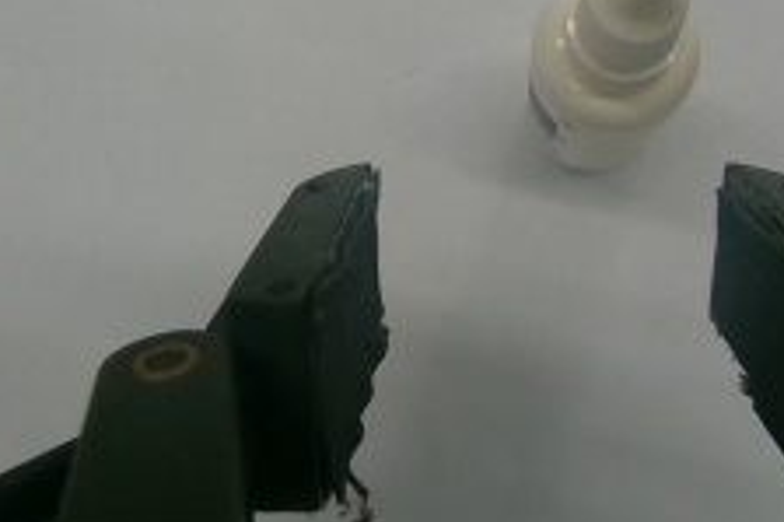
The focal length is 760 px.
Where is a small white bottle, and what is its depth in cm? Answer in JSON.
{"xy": [614, 61], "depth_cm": 12.3}
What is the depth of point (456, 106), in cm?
19.0
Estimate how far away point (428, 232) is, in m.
0.186
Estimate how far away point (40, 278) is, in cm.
18.8
